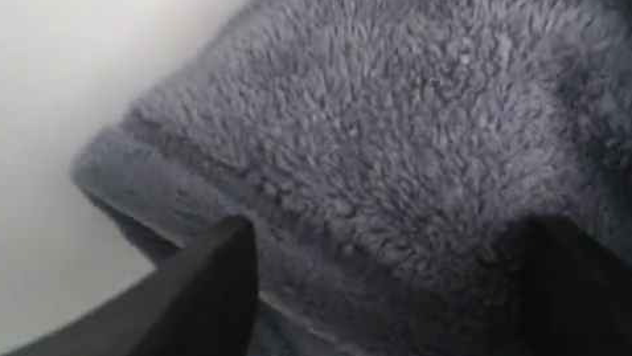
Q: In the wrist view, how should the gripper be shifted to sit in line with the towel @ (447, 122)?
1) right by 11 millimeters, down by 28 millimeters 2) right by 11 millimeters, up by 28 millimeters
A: 2)
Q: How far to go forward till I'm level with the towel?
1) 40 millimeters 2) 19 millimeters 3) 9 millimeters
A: 2)
